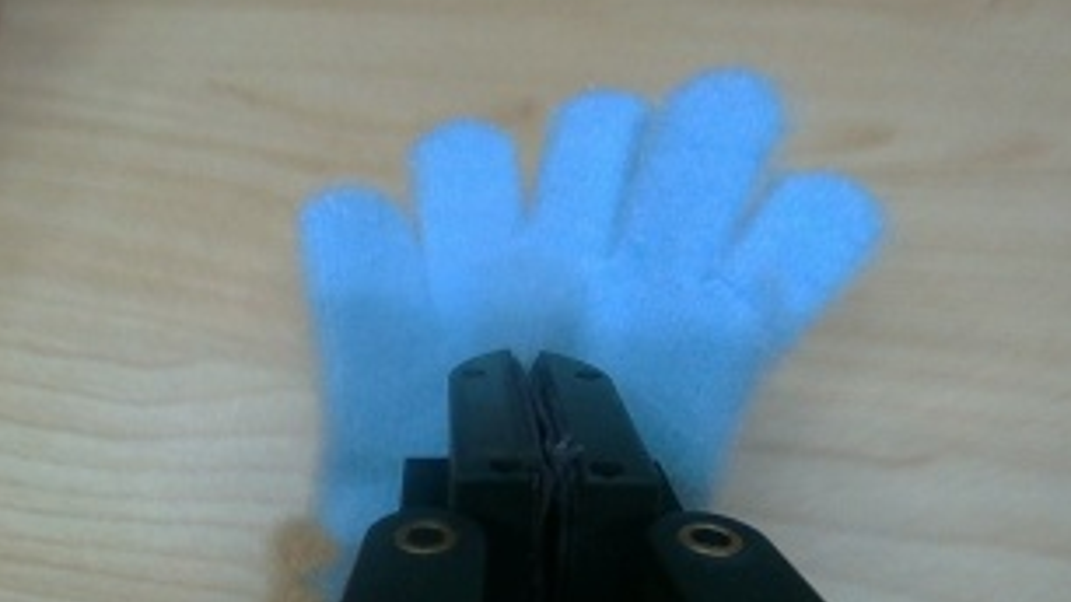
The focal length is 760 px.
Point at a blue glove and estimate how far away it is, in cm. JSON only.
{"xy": [677, 253], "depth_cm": 14.9}
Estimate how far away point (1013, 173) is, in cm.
18.7
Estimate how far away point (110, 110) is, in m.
0.226
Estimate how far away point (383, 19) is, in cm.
23.8
